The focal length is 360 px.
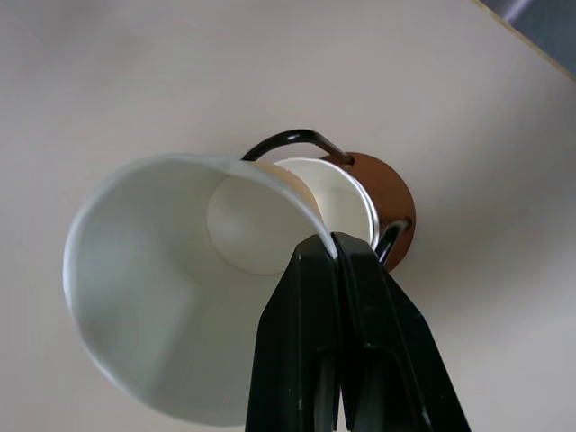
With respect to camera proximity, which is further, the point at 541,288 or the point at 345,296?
the point at 541,288

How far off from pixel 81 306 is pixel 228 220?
7.6 cm

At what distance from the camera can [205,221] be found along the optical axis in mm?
154

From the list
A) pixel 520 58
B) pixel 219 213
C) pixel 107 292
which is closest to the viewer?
pixel 107 292

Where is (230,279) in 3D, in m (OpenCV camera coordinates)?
(-0.025, 0.027, 0.155)

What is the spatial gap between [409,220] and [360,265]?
0.20 meters

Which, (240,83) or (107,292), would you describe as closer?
(107,292)

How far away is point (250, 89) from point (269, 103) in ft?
0.07

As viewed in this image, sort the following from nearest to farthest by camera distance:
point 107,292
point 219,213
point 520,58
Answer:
point 107,292, point 219,213, point 520,58

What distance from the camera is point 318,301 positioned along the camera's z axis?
6.5cm

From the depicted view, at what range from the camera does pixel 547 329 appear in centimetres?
24.8

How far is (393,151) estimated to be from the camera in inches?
10.57

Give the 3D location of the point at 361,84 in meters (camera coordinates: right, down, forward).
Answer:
(0.056, -0.104, 0.273)

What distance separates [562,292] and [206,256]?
0.24 m

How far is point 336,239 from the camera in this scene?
8.5 cm

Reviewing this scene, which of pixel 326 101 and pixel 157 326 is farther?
pixel 326 101

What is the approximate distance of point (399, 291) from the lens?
6.9 centimetres

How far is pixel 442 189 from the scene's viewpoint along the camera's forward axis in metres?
0.26

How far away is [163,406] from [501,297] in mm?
250

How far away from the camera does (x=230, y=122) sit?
30.6 centimetres

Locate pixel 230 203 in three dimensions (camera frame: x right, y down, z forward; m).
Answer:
(-0.025, -0.006, 0.154)

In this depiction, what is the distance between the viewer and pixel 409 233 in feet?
0.85
